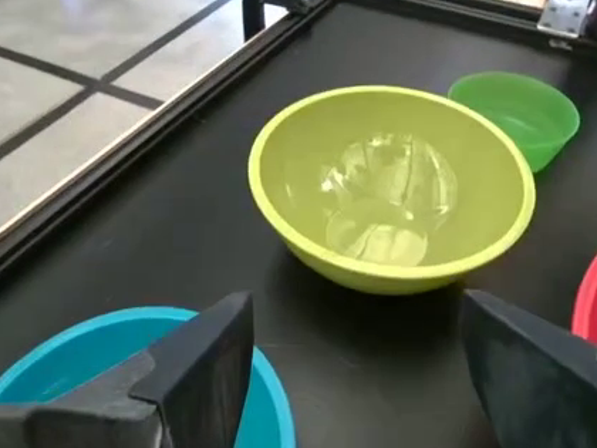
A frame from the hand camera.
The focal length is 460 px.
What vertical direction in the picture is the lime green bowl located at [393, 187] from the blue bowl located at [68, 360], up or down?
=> up
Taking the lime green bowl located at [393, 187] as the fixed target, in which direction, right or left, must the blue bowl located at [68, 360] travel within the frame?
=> right
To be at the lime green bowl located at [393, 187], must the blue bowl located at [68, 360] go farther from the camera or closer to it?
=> farther
